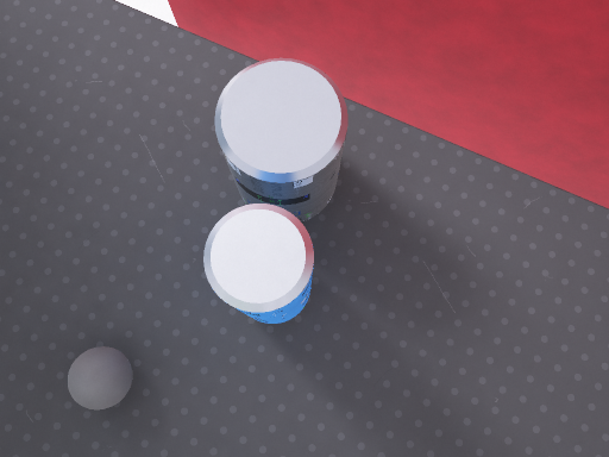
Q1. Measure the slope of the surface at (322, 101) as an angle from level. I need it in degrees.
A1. 0

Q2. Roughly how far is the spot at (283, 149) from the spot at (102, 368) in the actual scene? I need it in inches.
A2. 7.1

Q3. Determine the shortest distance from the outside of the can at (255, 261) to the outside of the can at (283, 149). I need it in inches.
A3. 0.7

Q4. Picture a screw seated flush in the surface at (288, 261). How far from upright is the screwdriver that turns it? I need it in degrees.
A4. 0

